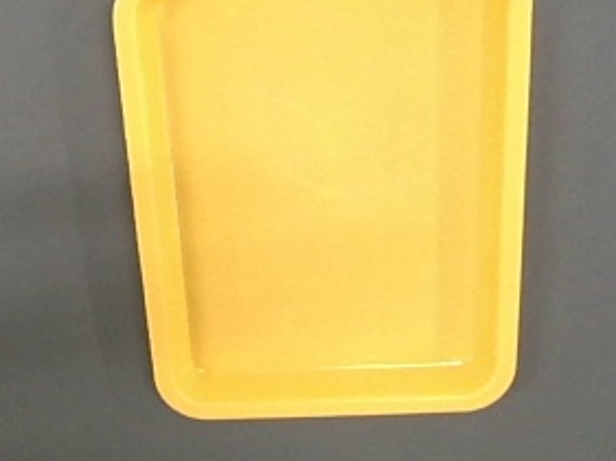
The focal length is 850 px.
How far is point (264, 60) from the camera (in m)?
0.576
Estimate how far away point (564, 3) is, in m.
0.558
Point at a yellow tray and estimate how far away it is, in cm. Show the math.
Position in the image: (325, 106)
Edges: (133, 188), (523, 176)
Size in the image = sqrt((523 - 133)**2 + (188 - 176)**2) = 390 px
Physical size ~ 26.5 cm
Depth = focal length * physical size / size in the image = 850 * 26.5 / 390 = 57.8 cm
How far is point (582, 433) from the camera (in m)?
0.667
